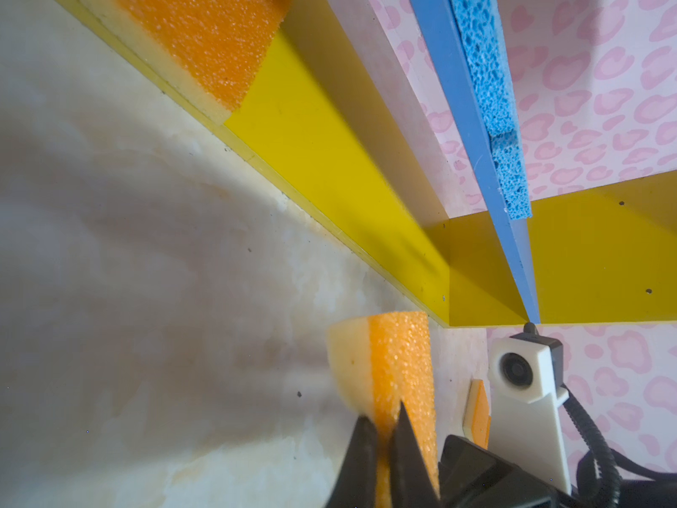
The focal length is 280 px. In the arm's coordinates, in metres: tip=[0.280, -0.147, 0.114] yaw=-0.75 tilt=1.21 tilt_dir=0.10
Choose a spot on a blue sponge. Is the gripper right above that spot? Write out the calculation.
Blue sponge: at (474, 41)
Where the gripper would land: (194, 397)
Offset right in the image ≈ 0.005 m
Offset up in the image ≈ 0.136 m
Image right, in the arm's axes = (cos(yaw), sin(yaw)) = (cos(-0.75), sin(-0.75)) = (0.732, -0.682)
Image up, in the arm's axes = (-sin(yaw), cos(yaw)) = (0.682, 0.732)
Move = offset right × image right + offset up × image up = 0.005 × (0.732, -0.682) + 0.136 × (0.682, 0.732) = (0.096, 0.096) m
Target = tip + move = (0.280, -0.147) + (0.096, 0.096) = (0.376, -0.051) m
Length of the move = √(0.096² + 0.096²) = 0.136 m
Lined up (within 0.02 m)? 0.136 ≥ 0.02, so no
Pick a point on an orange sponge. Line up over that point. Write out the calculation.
Orange sponge: at (378, 348)
Where the gripper would land: (194, 397)
Offset right in the image ≈ -0.014 m (measured parallel to the ground, though from here the point appears right of the landing spot)
Offset up in the image ≈ 0.021 m
Image right, in the arm's axes = (cos(yaw), sin(yaw)) = (cos(-0.75), sin(-0.75)) = (0.732, -0.682)
Image up, in the arm's axes = (-sin(yaw), cos(yaw)) = (0.682, 0.732)
Move = offset right × image right + offset up × image up = -0.014 × (0.732, -0.682) + 0.021 × (0.682, 0.732) = (0.004, 0.025) m
Target = tip + move = (0.280, -0.147) + (0.004, 0.025) = (0.284, -0.122) m
Length of the move = √(0.004² + 0.025²) = 0.025 m
Lined up before moving (within 0.02 m)? 0.025 ≥ 0.02, so no
